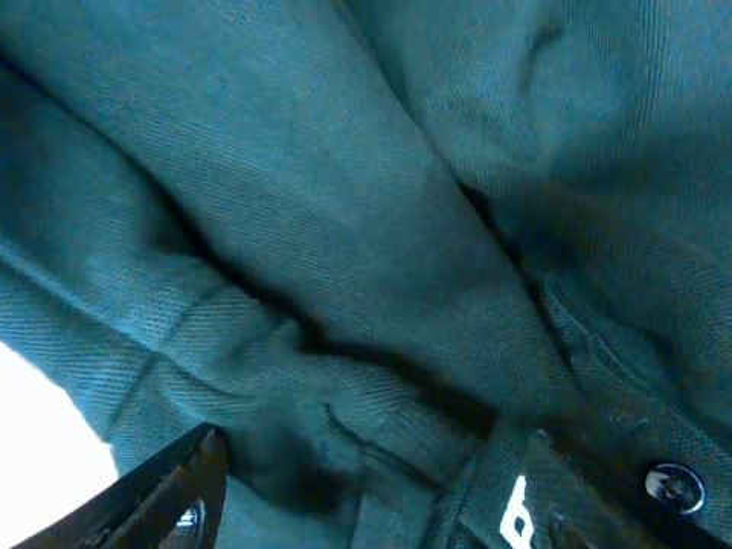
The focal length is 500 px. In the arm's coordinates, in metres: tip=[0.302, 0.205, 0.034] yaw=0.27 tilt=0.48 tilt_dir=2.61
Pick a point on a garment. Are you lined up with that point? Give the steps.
Garment: at (389, 231)
Going straight down, the gripper lands at: (391, 431)
Offset right in the picture ≈ -0.003 m
Offset up in the picture ≈ 0.043 m
Picture right, in the arm's axes = (cos(yaw), sin(yaw)) = (cos(0.27), sin(0.27)) = (0.964, 0.267)
Picture up, in the arm's axes = (-sin(yaw), cos(yaw)) = (-0.267, 0.964)
Move = offset right × picture right + offset up × picture up = -0.003 × (0.964, 0.267) + 0.043 × (-0.267, 0.964) = (-0.014, 0.041) m
Goal = tip + move = (0.302, 0.205) + (-0.014, 0.041) = (0.288, 0.246) m
Distance to move = √((-0.014)² + 0.041²) = 0.043 m
Lined up (within 0.02 m)? 0.043 ≥ 0.02, so no
